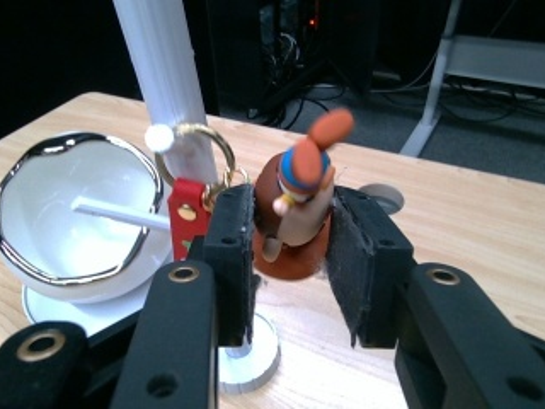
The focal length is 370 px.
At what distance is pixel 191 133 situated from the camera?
0.425 feet

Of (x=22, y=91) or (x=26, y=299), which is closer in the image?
(x=26, y=299)

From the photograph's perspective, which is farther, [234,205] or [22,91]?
[22,91]

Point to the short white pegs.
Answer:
(160,138)

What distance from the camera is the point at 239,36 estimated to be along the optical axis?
1.533 metres

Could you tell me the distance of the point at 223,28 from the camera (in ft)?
4.988

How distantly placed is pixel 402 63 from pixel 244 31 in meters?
0.853

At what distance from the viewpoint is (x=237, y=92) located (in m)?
1.713

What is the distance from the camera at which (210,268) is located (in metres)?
0.071

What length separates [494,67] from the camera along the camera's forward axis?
1367 mm

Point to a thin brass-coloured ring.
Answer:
(203, 149)

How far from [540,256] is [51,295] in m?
0.392

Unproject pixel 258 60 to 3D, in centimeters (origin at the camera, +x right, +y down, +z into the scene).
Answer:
(-6.4, -61.8, 158.5)

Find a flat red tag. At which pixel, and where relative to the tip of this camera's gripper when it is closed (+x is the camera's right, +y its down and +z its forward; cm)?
(184, 215), offset (-3.7, -0.2, 2.1)

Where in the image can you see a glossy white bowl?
(75, 215)

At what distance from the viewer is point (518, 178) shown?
4.391 feet

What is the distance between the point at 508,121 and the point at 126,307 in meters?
1.783

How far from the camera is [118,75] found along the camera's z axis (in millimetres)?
1346

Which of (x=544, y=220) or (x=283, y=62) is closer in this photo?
(x=544, y=220)

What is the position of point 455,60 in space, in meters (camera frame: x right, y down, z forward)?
(0.694, -0.547, 1.418)

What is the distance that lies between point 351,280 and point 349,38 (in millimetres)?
1715
